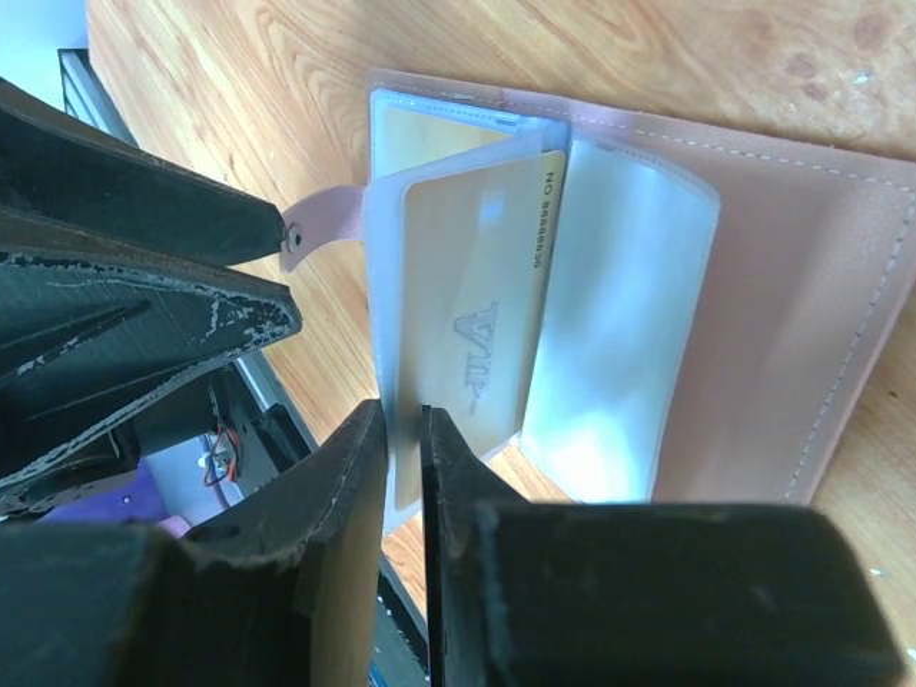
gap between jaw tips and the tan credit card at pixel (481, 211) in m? About 0.05 metres.
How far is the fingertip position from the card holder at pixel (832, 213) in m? About 0.10 metres.
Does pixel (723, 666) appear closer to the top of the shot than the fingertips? No.
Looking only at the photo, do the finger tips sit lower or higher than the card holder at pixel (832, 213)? Lower.
